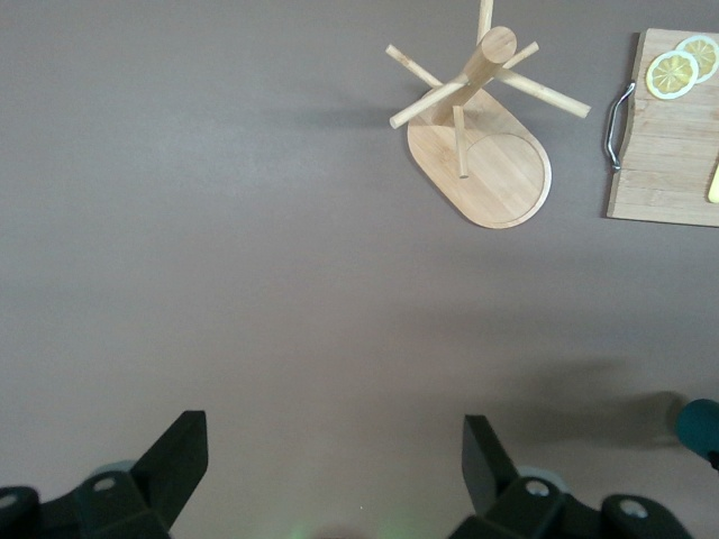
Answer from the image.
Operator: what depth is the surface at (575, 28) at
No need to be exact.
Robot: Its depth is about 56 centimetres.
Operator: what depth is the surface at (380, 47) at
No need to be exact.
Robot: Its depth is about 57 centimetres.
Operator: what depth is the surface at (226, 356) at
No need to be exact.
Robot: Its depth is about 66 centimetres.
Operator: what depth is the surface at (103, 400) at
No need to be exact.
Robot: Its depth is about 67 centimetres.
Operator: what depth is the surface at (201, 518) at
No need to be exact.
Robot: Its depth is about 71 centimetres.
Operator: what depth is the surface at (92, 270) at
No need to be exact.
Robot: Its depth is about 64 centimetres.
